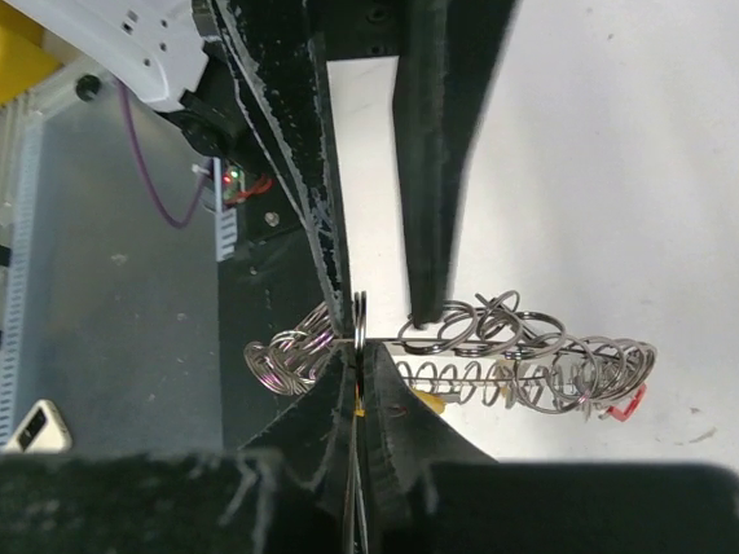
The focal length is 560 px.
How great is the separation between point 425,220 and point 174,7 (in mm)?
433

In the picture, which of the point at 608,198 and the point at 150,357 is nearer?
the point at 608,198

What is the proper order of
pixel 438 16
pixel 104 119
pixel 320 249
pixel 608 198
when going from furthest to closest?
pixel 104 119
pixel 608 198
pixel 320 249
pixel 438 16

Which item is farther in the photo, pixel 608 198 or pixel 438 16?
pixel 608 198

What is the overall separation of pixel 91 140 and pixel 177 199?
229mm

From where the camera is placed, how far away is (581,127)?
0.455m

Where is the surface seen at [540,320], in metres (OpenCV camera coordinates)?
(0.125, 0.032, 0.410)

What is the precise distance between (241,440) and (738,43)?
520 millimetres

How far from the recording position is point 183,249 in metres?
0.628

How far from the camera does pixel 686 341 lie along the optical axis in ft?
1.229

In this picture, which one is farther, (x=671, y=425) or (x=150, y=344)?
(x=150, y=344)

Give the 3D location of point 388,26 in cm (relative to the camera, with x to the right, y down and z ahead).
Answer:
(0.5, -6.5, 14.6)

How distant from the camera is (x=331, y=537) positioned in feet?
0.161

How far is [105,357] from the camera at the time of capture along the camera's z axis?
2.088 ft

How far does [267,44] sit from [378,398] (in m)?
0.070

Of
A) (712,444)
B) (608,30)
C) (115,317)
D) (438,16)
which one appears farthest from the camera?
(115,317)

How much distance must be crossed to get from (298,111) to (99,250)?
0.671 metres

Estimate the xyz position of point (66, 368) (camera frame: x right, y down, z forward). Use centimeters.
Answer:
(-36.4, 11.0, 66.3)

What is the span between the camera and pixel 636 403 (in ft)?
1.220

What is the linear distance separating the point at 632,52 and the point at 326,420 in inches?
18.54

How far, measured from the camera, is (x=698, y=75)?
16.68 inches

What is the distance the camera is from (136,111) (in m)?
0.750

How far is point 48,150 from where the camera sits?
32.54 inches
